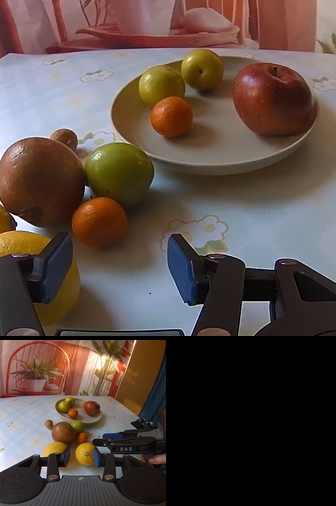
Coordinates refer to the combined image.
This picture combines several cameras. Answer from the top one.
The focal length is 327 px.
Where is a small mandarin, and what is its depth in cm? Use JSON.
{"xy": [100, 221], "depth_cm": 20.0}
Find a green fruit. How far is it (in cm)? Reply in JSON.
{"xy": [119, 172], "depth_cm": 21.6}
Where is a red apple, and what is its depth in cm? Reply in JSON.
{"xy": [272, 99], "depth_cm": 22.3}
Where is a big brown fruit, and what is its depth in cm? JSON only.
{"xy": [41, 181], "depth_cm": 20.8}
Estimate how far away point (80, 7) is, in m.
0.61
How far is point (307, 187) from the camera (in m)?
0.21
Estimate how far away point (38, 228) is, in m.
0.24
